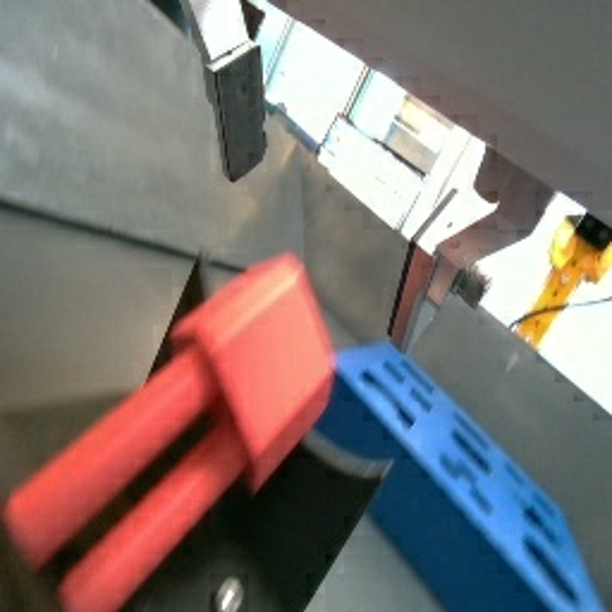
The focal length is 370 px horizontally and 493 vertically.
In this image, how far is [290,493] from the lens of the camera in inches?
6.25

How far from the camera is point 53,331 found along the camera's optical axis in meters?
0.205

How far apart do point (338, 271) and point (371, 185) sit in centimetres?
220.3

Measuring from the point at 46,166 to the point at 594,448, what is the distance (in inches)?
24.58

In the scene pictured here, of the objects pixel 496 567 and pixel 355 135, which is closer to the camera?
pixel 496 567

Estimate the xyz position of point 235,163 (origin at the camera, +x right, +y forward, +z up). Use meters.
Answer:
(-0.027, 0.160, 0.046)

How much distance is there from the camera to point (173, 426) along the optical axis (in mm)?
124

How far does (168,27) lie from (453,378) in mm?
497

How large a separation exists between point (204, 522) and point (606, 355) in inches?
106.10

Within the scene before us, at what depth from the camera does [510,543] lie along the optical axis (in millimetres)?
244

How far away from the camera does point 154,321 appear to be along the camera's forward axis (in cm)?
27.5

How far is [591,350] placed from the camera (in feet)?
7.131

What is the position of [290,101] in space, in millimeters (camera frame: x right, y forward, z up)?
(-83, 3564, 1470)

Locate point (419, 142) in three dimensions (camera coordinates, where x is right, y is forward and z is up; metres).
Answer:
(0.963, 2.970, 0.982)

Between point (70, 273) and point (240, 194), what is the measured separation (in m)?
0.276

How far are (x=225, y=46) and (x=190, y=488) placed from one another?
0.121 meters

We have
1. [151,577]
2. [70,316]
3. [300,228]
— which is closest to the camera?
[151,577]

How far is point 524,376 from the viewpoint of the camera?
1.646 ft

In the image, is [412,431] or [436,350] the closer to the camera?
[412,431]

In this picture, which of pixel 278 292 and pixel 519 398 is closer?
pixel 278 292

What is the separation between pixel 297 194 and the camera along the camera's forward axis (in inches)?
25.59

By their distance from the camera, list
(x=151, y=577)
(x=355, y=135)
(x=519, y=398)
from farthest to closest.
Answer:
(x=355, y=135), (x=519, y=398), (x=151, y=577)

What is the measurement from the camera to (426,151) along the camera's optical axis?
293.5 centimetres
